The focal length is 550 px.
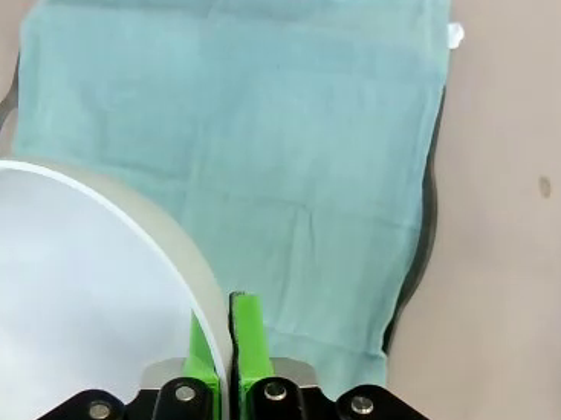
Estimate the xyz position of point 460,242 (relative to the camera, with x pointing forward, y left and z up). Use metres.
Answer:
(0.430, -0.145, -0.027)

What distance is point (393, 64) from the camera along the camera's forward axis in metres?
0.41

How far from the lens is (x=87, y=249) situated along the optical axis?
0.532 ft

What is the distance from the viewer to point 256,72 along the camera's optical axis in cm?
45.0

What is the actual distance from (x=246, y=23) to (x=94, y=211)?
32.9 centimetres

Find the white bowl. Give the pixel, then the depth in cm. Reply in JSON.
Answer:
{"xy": [45, 315], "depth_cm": 17.1}

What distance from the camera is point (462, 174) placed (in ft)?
1.41

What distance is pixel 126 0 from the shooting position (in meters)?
0.48

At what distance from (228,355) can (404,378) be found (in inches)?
13.84

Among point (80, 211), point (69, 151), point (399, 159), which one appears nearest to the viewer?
point (80, 211)

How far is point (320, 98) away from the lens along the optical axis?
439mm

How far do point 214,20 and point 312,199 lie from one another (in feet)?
0.56

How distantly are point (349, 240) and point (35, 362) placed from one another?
0.986 ft

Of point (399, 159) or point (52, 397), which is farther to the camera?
point (399, 159)

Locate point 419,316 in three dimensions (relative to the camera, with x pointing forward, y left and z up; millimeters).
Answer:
(439, -114, -88)

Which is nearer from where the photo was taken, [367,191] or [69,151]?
[367,191]

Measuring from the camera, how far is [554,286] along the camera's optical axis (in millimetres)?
414

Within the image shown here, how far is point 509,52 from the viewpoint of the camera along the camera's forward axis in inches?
16.35

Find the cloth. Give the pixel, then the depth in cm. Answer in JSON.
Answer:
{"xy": [245, 130], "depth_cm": 45.9}
